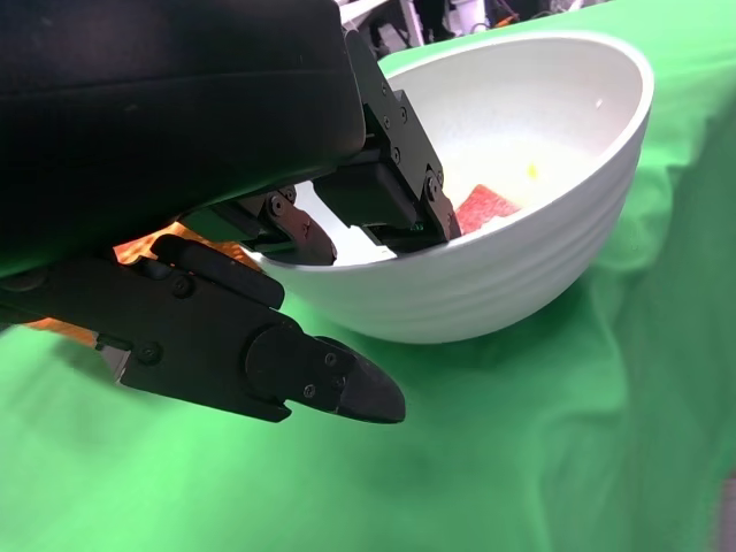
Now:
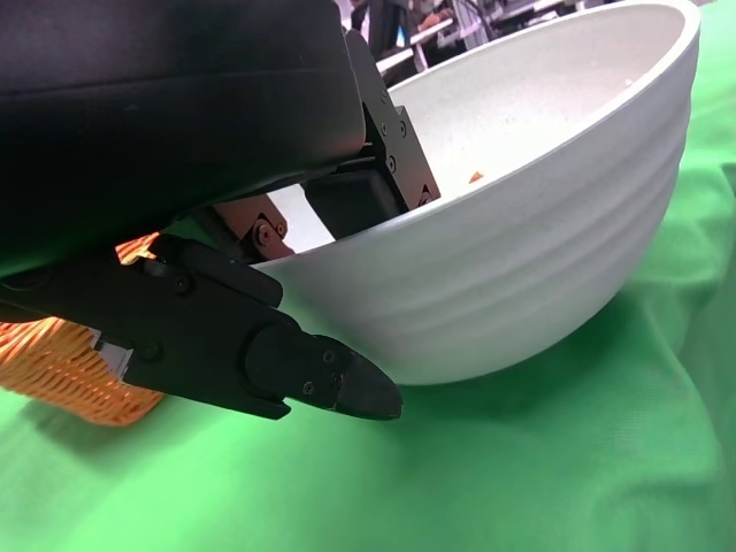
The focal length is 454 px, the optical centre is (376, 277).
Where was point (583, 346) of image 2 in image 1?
[543, 315]
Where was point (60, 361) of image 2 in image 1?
hidden
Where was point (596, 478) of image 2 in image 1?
[544, 411]
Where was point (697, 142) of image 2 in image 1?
[651, 142]
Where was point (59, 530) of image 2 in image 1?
[118, 447]
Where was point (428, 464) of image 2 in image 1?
[423, 399]
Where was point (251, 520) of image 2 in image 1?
[285, 439]
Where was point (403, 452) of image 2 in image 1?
[403, 390]
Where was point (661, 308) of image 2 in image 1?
[604, 288]
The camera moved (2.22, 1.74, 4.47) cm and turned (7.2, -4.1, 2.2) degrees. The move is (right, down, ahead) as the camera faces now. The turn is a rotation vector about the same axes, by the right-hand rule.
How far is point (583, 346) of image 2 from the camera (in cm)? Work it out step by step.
Match in image 1: (543, 315)
Lens distortion: small
Without the rotation = (543, 315) rotated by (-7.2, 4.1, -2.2) degrees = (587, 368)
Shift in y = 368 − 346 = 22 px
Pixels from centre = 368 − 277 = 91 px
Depth = (focal length × move down − pixels from centre × move ahead) / shift = (454 × 1.74 − 91 × 4.47) / 22 = (789.96 − 406.77) / 22 = 383.19 / 22 = 17.4 cm
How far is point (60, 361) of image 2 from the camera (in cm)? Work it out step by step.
Match in image 1: hidden, so can't triangulate
Depth ≈ 21.9 cm
